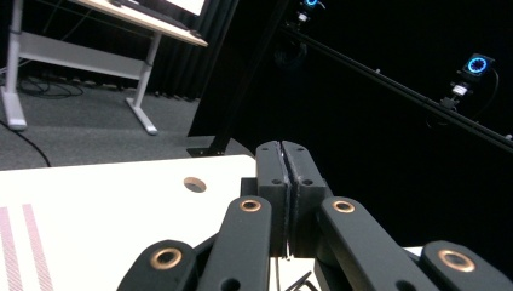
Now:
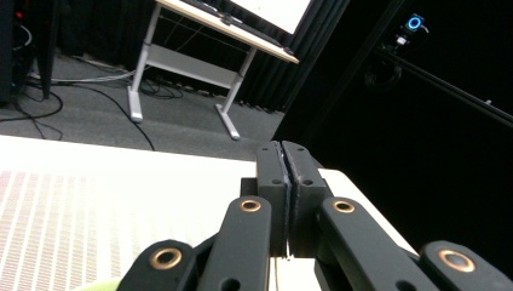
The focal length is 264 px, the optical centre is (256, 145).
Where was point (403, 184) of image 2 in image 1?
[320, 155]
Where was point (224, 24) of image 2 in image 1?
[115, 7]
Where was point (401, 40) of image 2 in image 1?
[302, 17]
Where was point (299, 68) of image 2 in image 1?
[213, 51]
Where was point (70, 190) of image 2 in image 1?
out of view
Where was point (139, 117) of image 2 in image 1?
[22, 123]
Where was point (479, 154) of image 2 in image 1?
[376, 119]
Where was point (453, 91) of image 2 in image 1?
[350, 63]
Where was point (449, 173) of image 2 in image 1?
[355, 139]
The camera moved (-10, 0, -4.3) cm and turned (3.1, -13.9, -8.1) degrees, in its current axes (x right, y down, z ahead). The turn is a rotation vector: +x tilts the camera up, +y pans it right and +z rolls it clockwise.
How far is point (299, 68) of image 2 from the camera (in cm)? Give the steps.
In image 1: (213, 51)
Lens distortion: small
Corrected for the turn = (213, 51) rotated by (-3.1, 13.9, 8.1) degrees = (290, 67)
Shift in x = 290 - 299 = -9 px, too small to triangulate
Depth by eye: about 272.2 cm
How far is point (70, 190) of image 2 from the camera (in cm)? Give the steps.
In image 1: out of view, so can't triangulate
Depth by eye: about 33.0 cm
